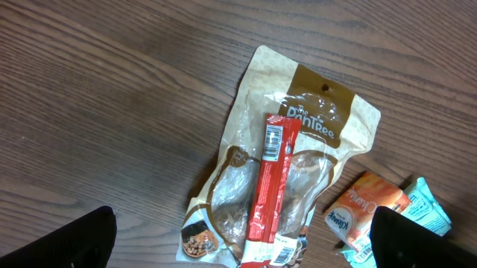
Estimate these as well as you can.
1. how far to strafe and how far to raise or lower to aim at the beige-and-brown Pantree snack bag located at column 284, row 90
1.7 inches to the right, 0.3 inches up
2. Give me the fingertip distance to the red stick pack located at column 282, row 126.
5.4 inches
3. How much does the wrist need to advance for the fingertips to be even with the beige-and-brown Pantree snack bag?
6.1 inches
